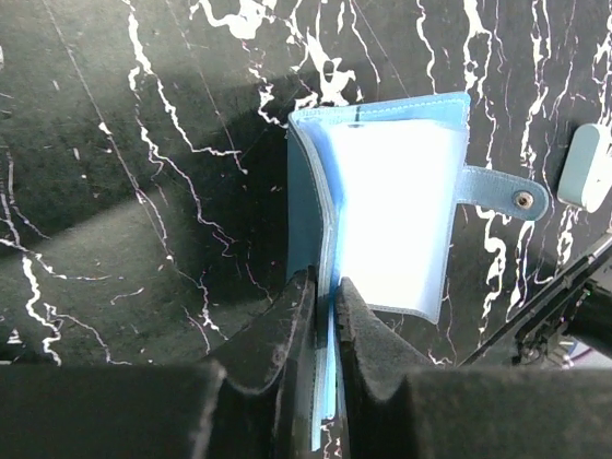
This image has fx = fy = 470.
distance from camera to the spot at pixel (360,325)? 9.7 cm
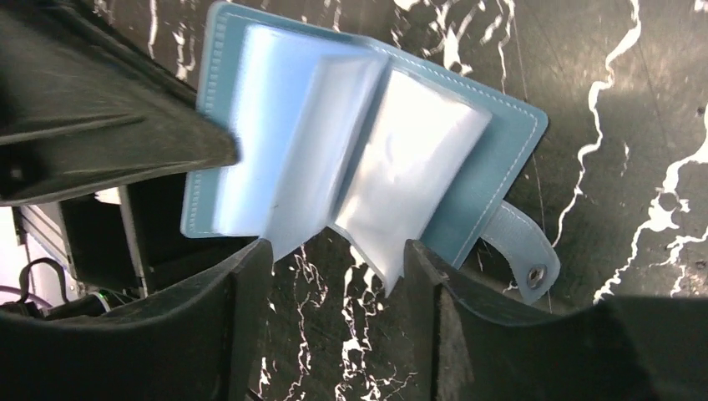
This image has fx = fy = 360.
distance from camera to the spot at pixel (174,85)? 13.5 cm
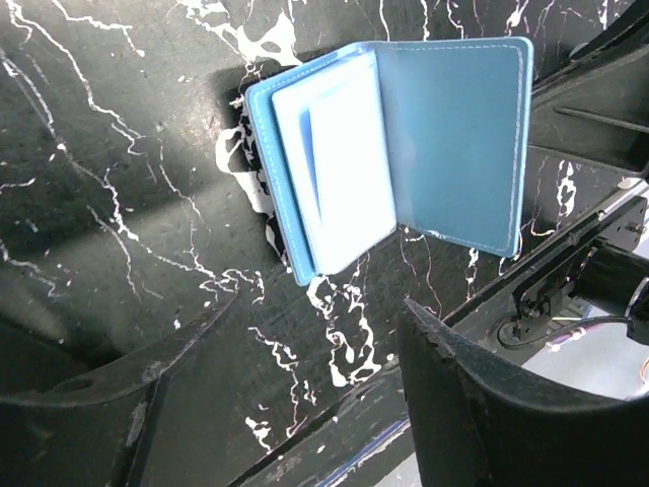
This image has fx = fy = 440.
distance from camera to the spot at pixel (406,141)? 22.5 cm
